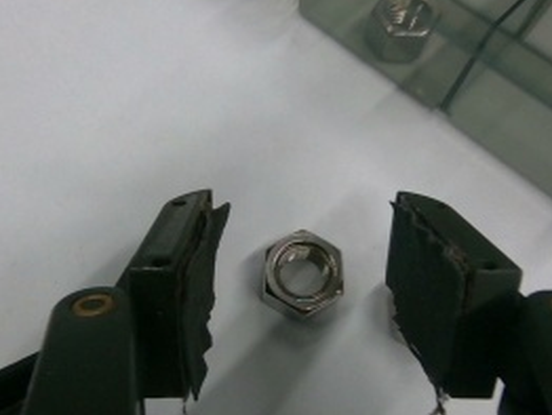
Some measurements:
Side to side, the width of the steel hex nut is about 2.1 cm.
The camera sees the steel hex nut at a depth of 13.0 cm.
